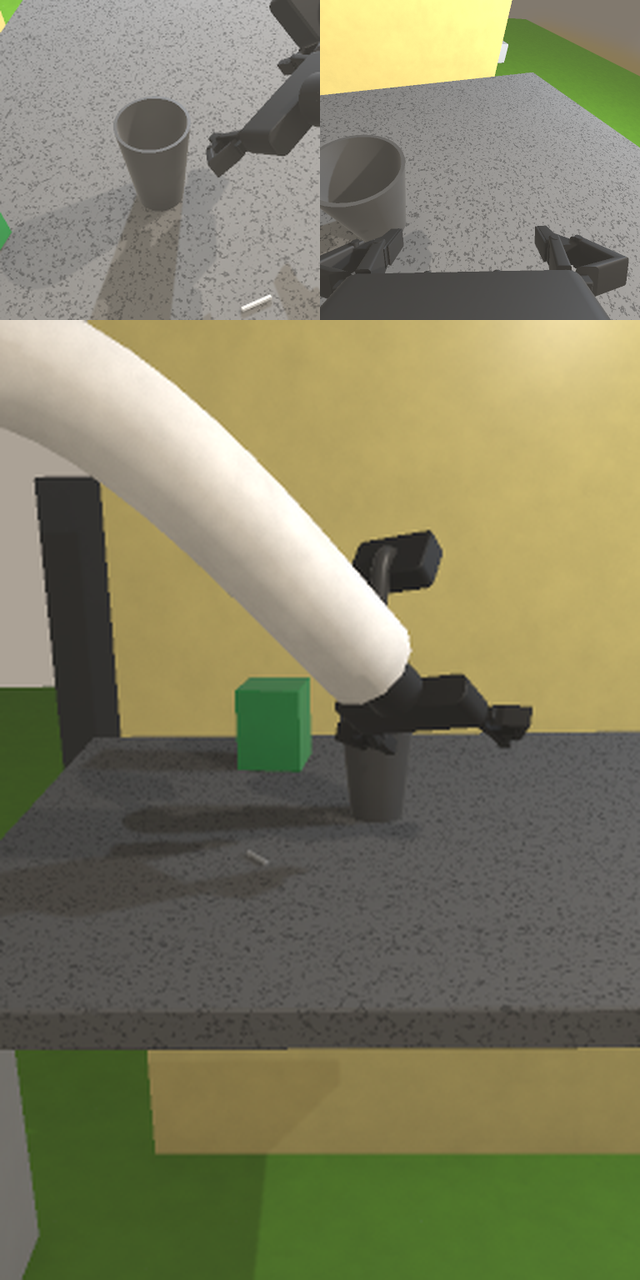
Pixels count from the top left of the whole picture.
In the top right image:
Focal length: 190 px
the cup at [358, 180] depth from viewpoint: 19.7 cm
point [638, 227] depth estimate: 29.0 cm
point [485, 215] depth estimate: 26.0 cm
